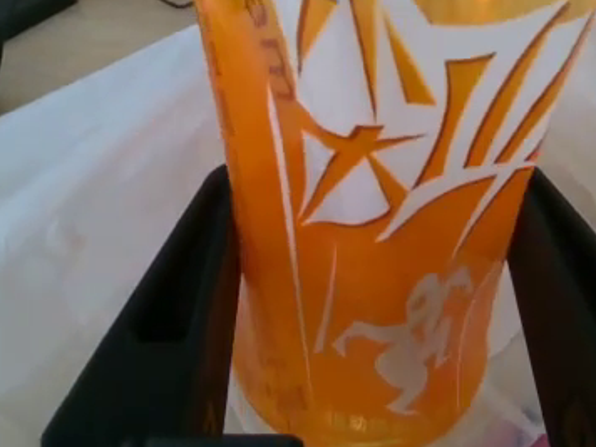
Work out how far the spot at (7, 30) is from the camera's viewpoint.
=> Looks like 31.4 cm.
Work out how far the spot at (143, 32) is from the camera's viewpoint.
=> Looks like 31.0 cm.
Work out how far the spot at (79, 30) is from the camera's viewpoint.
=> Looks like 31.6 cm.
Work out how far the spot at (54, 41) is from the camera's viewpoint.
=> Looks like 31.0 cm.
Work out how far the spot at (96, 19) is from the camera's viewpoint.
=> Looks like 32.4 cm.
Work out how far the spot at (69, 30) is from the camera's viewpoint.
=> Looks like 31.6 cm.
